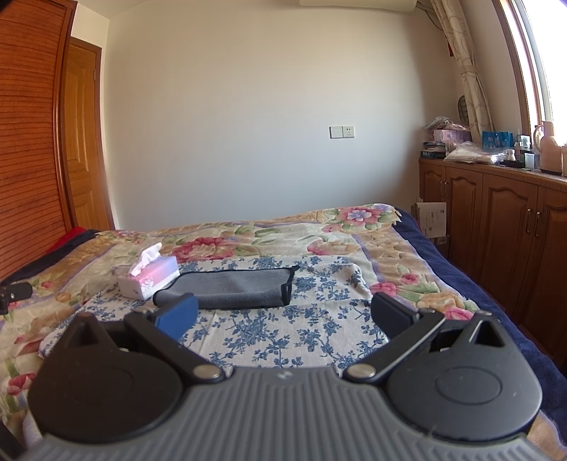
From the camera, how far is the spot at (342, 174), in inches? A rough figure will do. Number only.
70
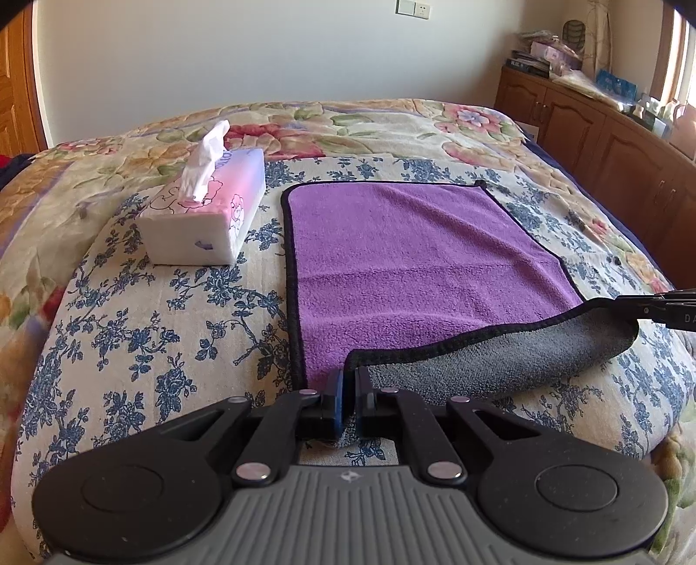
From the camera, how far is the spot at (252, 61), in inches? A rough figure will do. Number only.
44
